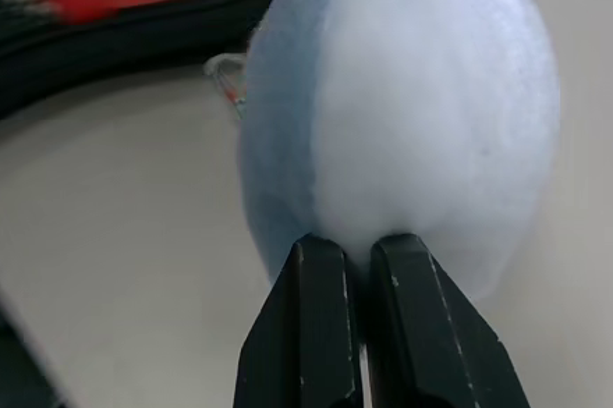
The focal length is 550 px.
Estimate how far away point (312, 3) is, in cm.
8.9
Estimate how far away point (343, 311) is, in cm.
7.1
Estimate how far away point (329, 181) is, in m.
0.086
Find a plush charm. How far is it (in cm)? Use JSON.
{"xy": [404, 102], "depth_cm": 8.5}
